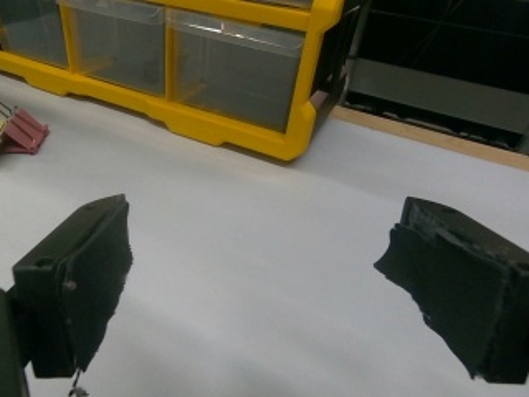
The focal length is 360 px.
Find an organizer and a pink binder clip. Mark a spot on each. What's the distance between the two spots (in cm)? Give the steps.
Organizer: at (225, 66), depth ≈ 29.6 cm
Pink binder clip: at (25, 133), depth ≈ 29.3 cm
Gap in the image plane ≈ 17.3 cm
Depth gap = 29.6 - 29.3 = 0.3 cm
Total distance = √(gap in the image plane² + depth gap²) = √(17.3² + 0.3²) = 17.3 cm
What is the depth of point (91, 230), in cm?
7.7
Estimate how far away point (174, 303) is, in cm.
18.8
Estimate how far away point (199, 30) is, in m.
0.28
